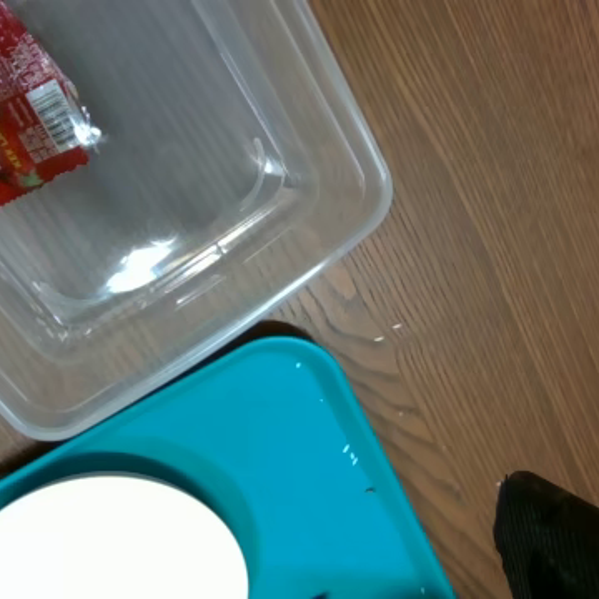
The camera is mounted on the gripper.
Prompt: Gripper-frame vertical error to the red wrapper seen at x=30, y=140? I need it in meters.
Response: Up 0.027 m.

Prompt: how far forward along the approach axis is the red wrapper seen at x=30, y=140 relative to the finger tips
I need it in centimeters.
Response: 20.3 cm.

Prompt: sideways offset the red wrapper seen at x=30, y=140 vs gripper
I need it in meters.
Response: Left 0.104 m.

